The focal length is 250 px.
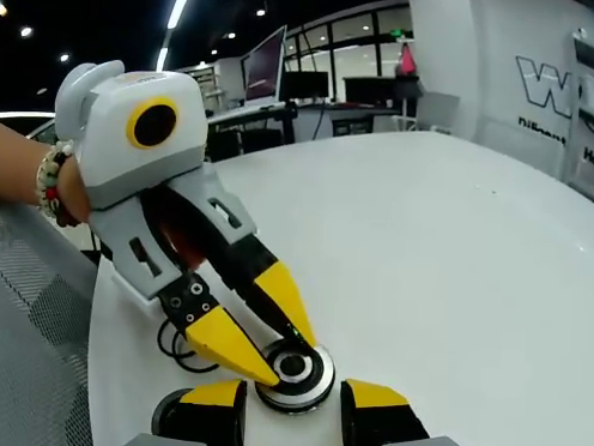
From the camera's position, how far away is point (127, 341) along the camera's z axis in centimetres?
14.6

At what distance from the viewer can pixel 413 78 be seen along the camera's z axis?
1.923 m

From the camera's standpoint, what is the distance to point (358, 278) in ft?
0.648

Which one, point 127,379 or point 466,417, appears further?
point 127,379

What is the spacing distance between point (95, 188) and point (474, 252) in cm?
31.0

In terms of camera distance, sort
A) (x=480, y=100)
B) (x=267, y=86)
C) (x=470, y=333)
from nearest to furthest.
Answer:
1. (x=470, y=333)
2. (x=267, y=86)
3. (x=480, y=100)

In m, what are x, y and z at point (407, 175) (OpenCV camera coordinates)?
(0.196, -0.089, 0.417)

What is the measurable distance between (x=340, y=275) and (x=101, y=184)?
180 millimetres

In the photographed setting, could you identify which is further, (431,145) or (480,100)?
(480,100)

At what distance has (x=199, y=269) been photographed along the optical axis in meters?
0.221

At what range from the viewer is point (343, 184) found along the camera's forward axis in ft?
1.265

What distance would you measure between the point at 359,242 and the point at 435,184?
0.244 metres

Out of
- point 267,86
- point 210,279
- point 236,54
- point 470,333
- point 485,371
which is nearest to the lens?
point 485,371

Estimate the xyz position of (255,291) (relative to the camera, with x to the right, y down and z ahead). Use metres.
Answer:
(-0.021, 0.035, 0.124)

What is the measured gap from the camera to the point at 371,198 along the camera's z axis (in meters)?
0.333

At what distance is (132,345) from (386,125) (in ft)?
8.180

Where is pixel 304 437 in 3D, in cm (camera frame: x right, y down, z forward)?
(0.4, 10.5, 9.3)

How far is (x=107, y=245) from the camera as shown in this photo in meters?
0.101

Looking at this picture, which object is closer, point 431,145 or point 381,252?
point 381,252

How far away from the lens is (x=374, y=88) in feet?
8.999

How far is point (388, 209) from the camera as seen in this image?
303 mm

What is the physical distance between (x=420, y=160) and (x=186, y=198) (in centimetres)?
53.0

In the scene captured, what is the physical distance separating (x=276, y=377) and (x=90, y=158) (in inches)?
5.13
